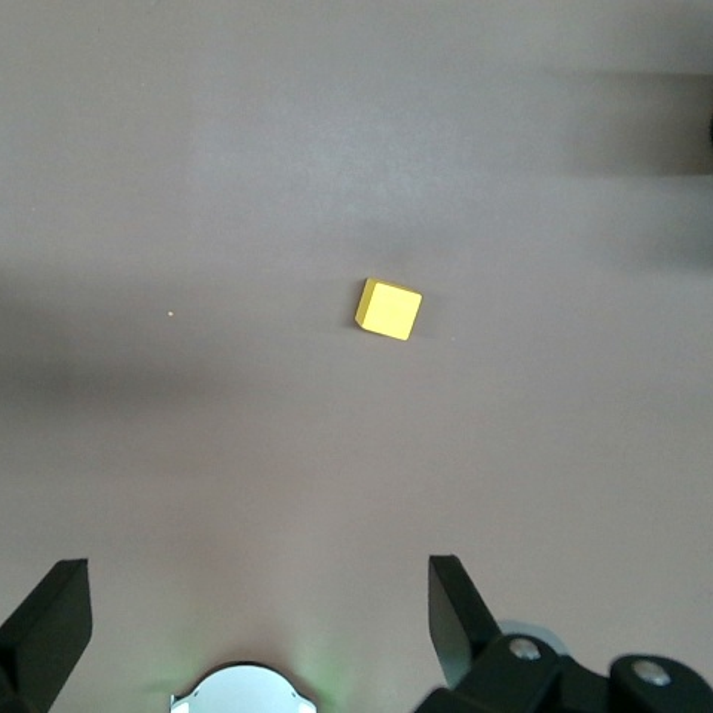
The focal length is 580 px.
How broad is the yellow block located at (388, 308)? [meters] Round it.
0.06 meters
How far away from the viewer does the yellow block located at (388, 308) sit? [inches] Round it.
23 inches
